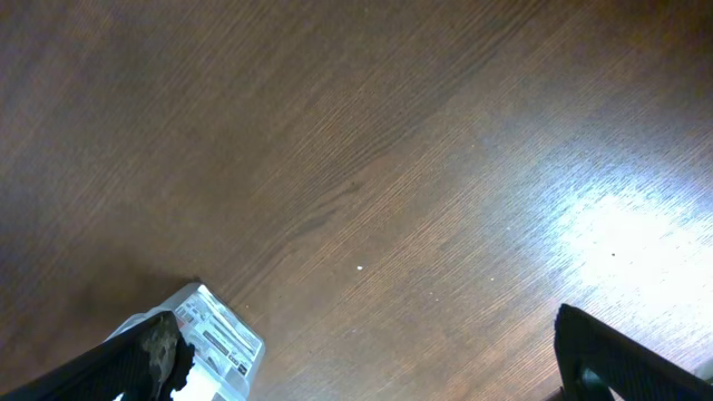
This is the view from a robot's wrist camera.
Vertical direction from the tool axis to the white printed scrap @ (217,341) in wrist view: down
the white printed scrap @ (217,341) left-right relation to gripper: left
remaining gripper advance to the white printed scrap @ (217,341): 188 millimetres
